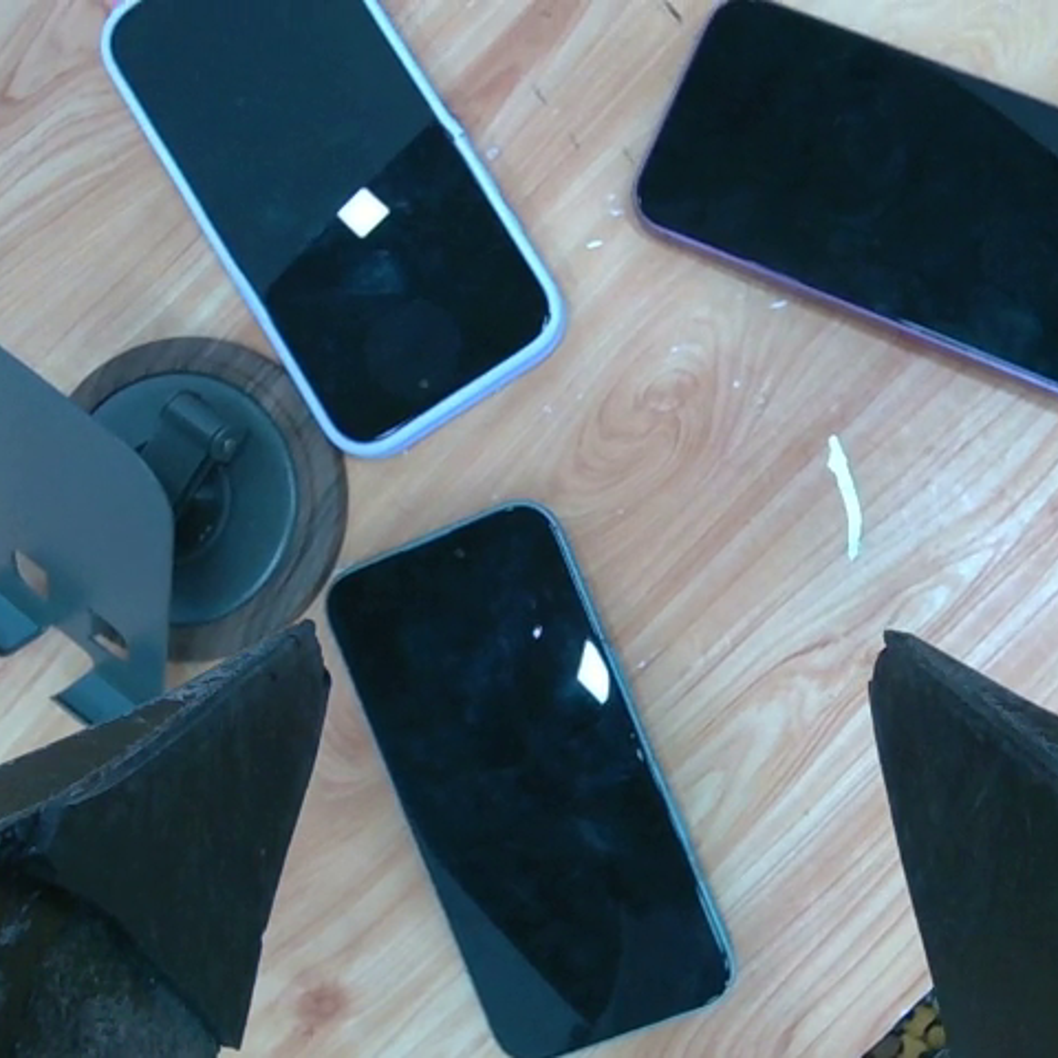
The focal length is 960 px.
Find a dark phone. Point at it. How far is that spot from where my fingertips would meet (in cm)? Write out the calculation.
Where the fingertips would meet: pixel (596, 650), depth ≈ 14.9 cm
Dark phone: pixel (935, 199), depth ≈ 25.3 cm
Forward = object depth − fingertip depth = 25.3 − 14.9 = 10.4 cm
Right of the fingertips ≈ 8.9 cm
Down from the fingertips ≈ -10.8 cm
Total distance = √(forward² + right² + down²) = √(10.4² + 8.9² + (-10.8)²) = 17.4 cm
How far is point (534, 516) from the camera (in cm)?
26.0
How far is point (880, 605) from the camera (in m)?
0.26
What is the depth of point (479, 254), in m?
0.26
